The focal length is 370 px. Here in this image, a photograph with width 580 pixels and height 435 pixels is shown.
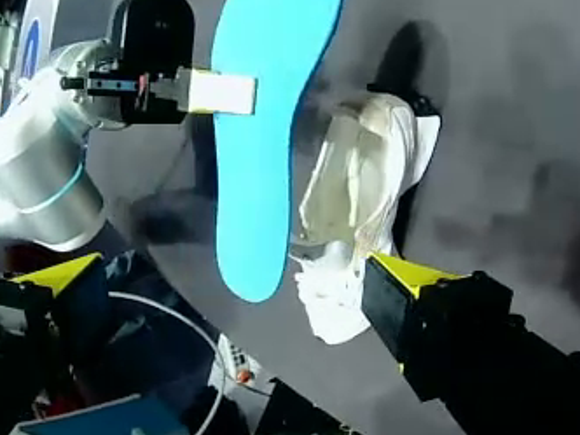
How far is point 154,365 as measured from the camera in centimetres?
264.2

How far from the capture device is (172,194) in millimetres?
673

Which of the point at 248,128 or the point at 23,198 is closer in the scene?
the point at 248,128

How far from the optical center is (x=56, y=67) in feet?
1.023

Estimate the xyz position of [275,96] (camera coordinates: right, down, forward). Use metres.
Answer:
(-0.008, -0.067, 0.199)

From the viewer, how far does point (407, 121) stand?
319mm

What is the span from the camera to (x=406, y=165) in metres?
0.324

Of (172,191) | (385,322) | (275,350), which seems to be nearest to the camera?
(385,322)

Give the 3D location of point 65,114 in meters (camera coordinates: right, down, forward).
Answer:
(-0.232, -0.098, 0.323)

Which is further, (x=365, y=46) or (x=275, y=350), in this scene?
(x=275, y=350)

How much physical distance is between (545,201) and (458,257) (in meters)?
0.109

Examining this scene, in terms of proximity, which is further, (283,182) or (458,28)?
(458,28)

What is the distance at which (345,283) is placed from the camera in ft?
1.151

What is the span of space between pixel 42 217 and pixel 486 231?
48.2 centimetres

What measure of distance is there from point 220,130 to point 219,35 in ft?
0.210

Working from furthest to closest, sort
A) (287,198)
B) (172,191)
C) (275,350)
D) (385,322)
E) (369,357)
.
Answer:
(172,191) → (275,350) → (369,357) → (287,198) → (385,322)

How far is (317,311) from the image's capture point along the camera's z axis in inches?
16.42

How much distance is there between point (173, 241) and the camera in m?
0.686

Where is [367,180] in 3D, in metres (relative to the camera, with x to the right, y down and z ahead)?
(0.071, -0.032, 0.335)

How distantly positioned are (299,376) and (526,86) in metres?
0.474

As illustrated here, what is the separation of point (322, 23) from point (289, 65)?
3.0 centimetres

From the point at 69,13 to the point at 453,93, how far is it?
4.294 meters

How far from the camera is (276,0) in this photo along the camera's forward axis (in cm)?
19.2
